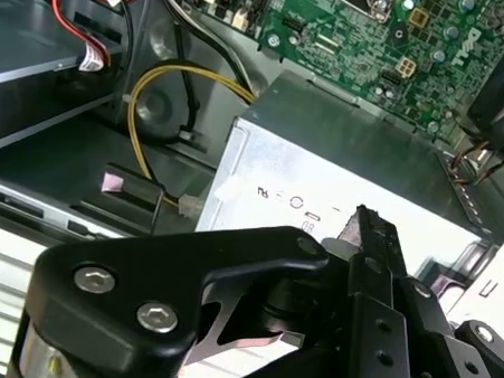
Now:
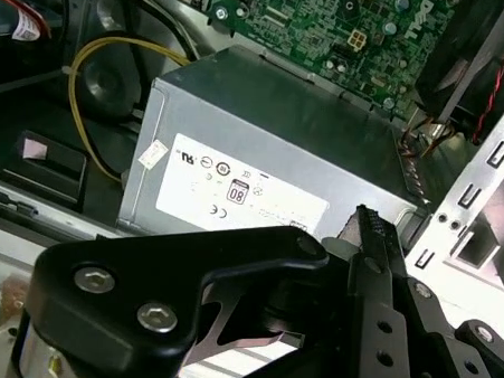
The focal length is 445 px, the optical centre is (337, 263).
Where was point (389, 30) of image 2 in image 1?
[438, 58]
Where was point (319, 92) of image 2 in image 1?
[364, 115]
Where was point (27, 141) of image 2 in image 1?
[107, 175]
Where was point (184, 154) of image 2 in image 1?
[260, 189]
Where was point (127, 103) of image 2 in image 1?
[174, 125]
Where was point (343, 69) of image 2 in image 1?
[391, 95]
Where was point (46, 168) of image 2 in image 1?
[122, 200]
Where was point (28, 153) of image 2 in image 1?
[106, 187]
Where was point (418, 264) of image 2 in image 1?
[482, 293]
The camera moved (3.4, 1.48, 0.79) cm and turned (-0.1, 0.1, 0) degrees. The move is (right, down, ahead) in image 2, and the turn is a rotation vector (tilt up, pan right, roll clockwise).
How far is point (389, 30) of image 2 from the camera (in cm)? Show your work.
Same point in image 1: (438, 58)
Lens distortion: small
Corrected for the turn = (438, 58) rotated by (0.1, -0.1, 0) degrees = (437, 57)
Shift in x = 437 − 389 = 48 px
Pixels from centre = 437 − 337 = 100 px
Depth = (focal length × move right − pixels from centre × move ahead) / shift = (445 × 3.4 − 100 × 0.79) / 48 = (1513 − 79) / 48 = 1434 / 48 = 29.9 cm
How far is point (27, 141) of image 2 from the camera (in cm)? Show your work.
Same point in image 1: (107, 175)
Lens distortion: too large to triangulate
Depth by eye ≈ 21.0 cm
